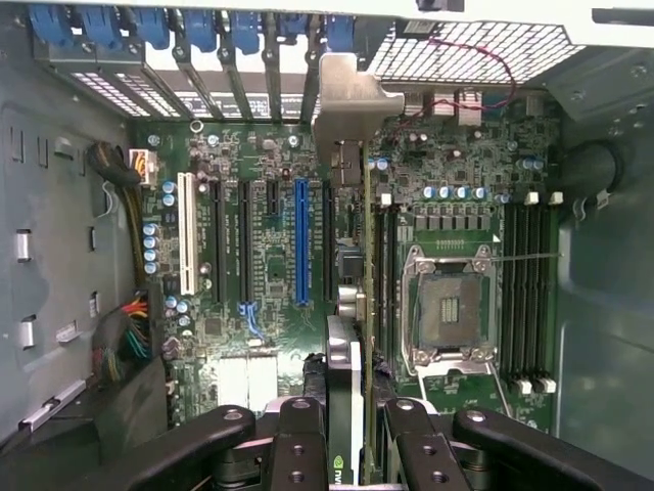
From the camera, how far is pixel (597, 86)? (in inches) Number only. 9.1
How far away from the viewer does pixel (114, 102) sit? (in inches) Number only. 9.5
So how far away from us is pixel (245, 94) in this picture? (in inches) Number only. 9.3
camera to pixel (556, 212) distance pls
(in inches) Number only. 12.6
